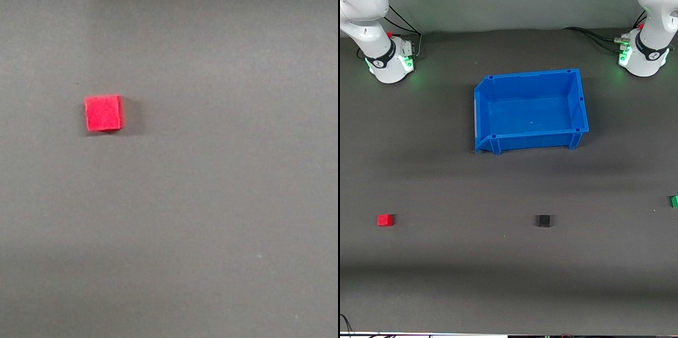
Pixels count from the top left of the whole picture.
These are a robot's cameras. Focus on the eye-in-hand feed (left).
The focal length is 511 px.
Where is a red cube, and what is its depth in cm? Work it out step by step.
Pixel: (103, 113)
Edge pixels: (84, 113), (124, 113)
Apparent size = 124 − 84 = 40 px
Physical size ≈ 4.4 cm
Distance = focal length × physical size ÷ apparent size = 511 × 4.4 ÷ 40 = 56.2 cm
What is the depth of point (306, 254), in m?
0.605
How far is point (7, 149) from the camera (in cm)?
59.8
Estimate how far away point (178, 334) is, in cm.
61.9
